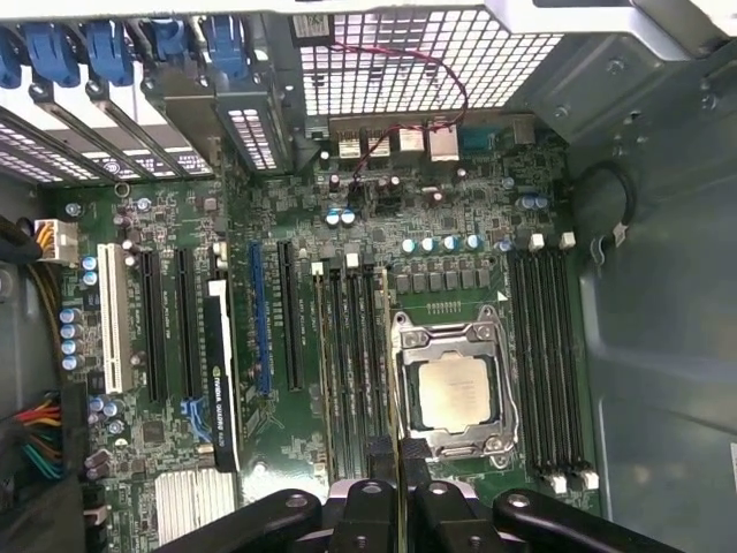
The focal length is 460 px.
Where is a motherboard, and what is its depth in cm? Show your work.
Position in the image: (265, 325)
Opposite edges: (64, 361), (580, 317)
Apparent size = √((580 − 64)² + (361 − 317)²) = 518 px
Real size ≈ 31.5 cm
Depth = focal length × real size ÷ apparent size = 460 × 31.5 ÷ 518 = 28.0 cm
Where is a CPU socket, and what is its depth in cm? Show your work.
Position in the image: (451, 368)
Opposite edges: (449, 323), (463, 457)
Apparent size = √((463 − 449)² + (457 − 323)²) = 135 px
Real size ≈ 8.3 cm
Depth = focal length × real size ÷ apparent size = 460 × 8.3 ÷ 135 = 28.3 cm
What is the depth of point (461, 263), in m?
0.291
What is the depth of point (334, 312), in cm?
28.0
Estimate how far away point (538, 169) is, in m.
0.298
